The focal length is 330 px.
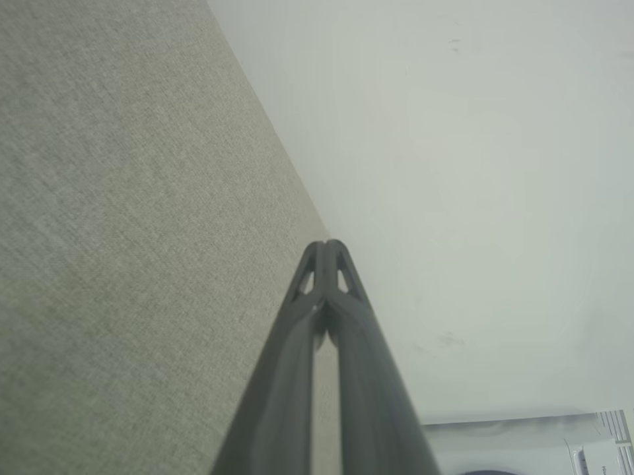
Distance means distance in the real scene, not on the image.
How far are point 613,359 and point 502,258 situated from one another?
1.703 feet

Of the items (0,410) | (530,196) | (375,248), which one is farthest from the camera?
(375,248)

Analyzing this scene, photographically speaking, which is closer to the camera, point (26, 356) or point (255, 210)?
point (26, 356)

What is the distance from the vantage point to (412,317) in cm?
83.9

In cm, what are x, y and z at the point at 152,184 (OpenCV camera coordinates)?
(-9.5, -3.1, 19.2)

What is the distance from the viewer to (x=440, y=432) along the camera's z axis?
3.749 feet

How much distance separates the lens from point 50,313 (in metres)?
0.133

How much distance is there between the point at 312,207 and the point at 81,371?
1.030 feet

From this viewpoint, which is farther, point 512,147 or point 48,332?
point 512,147

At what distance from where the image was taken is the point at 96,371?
0.143 metres

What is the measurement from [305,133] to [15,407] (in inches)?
20.86

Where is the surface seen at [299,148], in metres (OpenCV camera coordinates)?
(-0.032, -0.165, 0.597)

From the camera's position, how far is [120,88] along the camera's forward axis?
7.36 inches

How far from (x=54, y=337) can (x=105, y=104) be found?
11.9cm

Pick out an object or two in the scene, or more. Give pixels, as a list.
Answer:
- white appliance (514, 442)

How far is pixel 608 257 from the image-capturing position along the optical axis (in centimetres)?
64.7

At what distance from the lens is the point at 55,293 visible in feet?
0.444

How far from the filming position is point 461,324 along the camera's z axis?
83.5 centimetres
